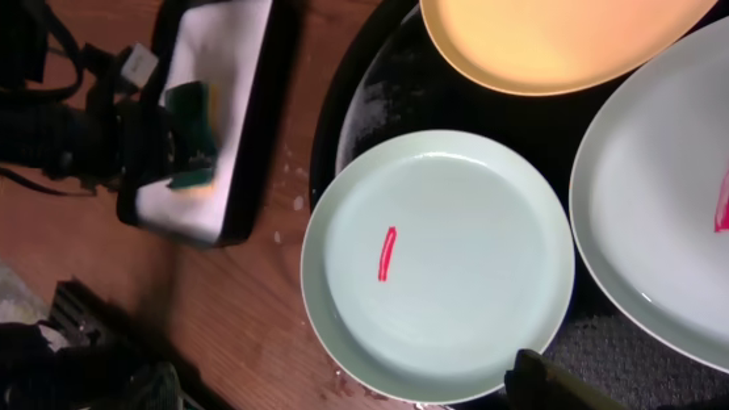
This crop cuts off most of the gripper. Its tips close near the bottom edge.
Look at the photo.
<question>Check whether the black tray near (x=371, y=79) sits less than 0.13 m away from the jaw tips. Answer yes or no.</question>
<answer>No.</answer>
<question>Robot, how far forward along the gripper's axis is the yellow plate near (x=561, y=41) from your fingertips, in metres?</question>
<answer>0.227 m.</answer>
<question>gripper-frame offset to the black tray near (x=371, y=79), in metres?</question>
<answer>0.029 m right, then 0.041 m up, then 0.307 m forward.</answer>
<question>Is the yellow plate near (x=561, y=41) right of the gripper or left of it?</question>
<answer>Right.</answer>
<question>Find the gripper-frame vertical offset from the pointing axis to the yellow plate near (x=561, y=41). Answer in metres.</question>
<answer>0.071 m up.</answer>
